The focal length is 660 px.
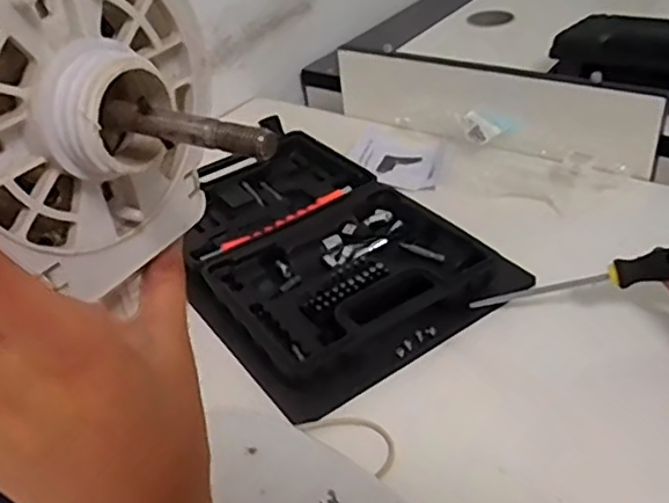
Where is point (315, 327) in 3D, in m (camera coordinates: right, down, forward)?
(-0.015, 0.060, 0.522)

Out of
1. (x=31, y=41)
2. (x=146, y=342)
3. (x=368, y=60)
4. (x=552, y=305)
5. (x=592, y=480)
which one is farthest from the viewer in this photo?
(x=368, y=60)

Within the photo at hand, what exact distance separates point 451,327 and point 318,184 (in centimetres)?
25.1

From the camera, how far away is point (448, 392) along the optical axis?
1.641 ft

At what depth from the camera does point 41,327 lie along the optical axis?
0.179 meters

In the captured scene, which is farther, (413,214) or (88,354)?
(413,214)

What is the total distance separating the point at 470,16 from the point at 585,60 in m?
0.354

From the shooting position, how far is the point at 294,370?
1.576 feet

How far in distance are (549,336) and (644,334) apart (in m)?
0.073

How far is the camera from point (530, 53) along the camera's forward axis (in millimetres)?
1112

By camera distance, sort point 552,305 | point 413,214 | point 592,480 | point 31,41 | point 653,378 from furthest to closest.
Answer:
point 413,214
point 552,305
point 653,378
point 592,480
point 31,41

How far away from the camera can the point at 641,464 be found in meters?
0.443

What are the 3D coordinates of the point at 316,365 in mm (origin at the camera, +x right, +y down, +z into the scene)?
(-13, 84, 485)

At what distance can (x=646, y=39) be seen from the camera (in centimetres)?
78.8

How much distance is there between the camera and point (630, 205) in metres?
0.658

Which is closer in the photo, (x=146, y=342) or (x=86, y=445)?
(x=86, y=445)

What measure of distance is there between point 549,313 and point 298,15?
0.639 m

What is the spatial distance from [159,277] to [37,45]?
9.1cm

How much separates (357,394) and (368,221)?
0.196 m

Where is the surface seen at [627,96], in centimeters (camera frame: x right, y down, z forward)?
(29.3, -15.4, 66.0)

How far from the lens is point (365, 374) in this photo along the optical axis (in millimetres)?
500

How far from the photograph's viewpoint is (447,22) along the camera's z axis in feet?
3.617

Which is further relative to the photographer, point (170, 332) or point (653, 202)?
point (653, 202)
